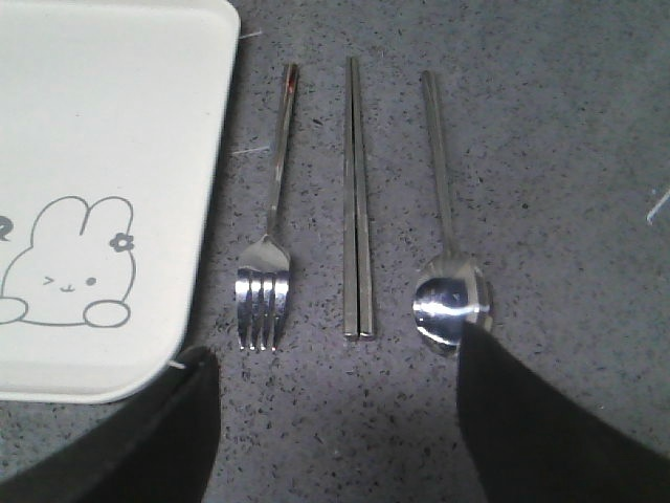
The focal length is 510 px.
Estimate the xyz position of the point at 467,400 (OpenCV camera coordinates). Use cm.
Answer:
(2.9, 3.5, 11.2)

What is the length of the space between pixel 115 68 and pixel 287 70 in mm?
104

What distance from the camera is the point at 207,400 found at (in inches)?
4.14

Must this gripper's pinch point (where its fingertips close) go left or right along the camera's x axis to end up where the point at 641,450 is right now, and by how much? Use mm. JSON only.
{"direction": "right", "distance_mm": 40}

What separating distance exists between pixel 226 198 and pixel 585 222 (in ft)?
0.62

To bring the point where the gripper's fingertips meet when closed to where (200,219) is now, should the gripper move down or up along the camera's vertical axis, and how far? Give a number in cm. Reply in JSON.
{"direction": "up", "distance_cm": 4.2}

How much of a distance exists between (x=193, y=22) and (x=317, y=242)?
0.18 metres

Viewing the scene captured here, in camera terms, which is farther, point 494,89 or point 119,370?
point 494,89

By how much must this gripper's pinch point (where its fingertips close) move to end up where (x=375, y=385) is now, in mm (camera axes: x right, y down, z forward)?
(16, 32, 109)

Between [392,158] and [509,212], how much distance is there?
0.228 feet

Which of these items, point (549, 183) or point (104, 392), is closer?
point (104, 392)

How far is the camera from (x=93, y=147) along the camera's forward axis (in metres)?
0.29

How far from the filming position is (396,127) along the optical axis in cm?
30.3

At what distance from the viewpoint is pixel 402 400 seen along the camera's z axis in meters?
0.22

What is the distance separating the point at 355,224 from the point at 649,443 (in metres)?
0.16

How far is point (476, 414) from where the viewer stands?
105 mm

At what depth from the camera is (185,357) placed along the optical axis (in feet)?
0.35

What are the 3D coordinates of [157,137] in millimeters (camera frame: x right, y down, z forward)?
(-98, -57, 291)

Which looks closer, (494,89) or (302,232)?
(302,232)

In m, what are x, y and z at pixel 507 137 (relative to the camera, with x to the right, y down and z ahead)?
(0.102, -0.059, 0.301)

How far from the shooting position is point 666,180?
288 mm

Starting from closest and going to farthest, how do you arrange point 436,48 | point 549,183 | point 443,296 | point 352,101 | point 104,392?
point 104,392, point 443,296, point 549,183, point 352,101, point 436,48

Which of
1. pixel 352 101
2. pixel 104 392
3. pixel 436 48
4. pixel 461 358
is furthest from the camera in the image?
pixel 436 48

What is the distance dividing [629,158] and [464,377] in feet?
0.80

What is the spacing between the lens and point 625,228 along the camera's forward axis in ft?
0.89

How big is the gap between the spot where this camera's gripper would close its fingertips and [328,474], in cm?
10.9

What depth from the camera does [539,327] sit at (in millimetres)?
241
